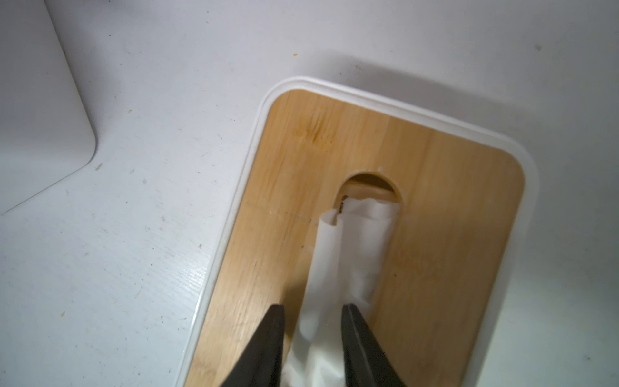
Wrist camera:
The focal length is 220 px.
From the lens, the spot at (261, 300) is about 3.8 inches away.
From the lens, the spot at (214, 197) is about 6.4 inches away.
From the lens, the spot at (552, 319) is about 5.5 inches away.
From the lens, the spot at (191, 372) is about 4.0 inches away.
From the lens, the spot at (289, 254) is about 3.8 inches away.
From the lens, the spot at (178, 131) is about 6.6 inches away.
